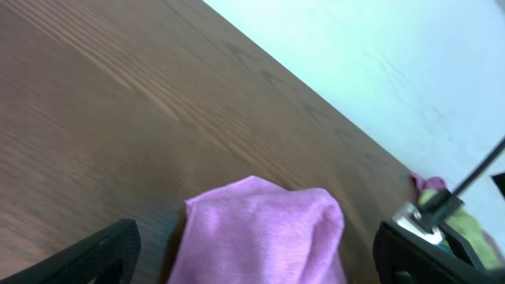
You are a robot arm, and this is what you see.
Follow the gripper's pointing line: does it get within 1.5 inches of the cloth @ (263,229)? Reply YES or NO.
NO.
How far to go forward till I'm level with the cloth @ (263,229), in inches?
About 4 inches, forward only.
